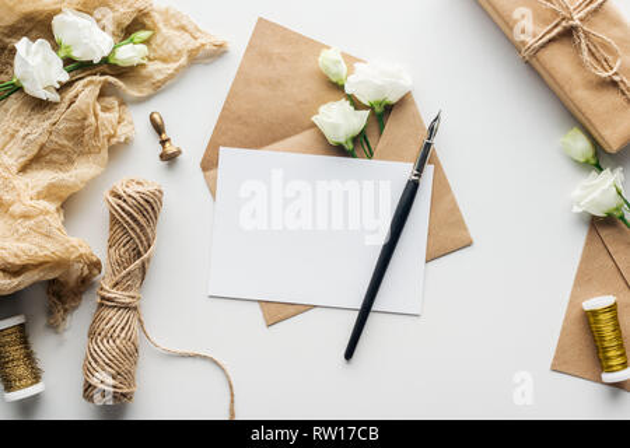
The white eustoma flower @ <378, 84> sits 55.7 centimeters from the camera.
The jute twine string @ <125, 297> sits 54.7 centimeters from the camera.
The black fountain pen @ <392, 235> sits 56.4 centimeters from the camera.
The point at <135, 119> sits 57.8 centimeters from the camera.
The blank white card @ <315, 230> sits 57.6 centimeters from the camera.
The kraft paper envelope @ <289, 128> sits 57.6 centimeters from the camera.
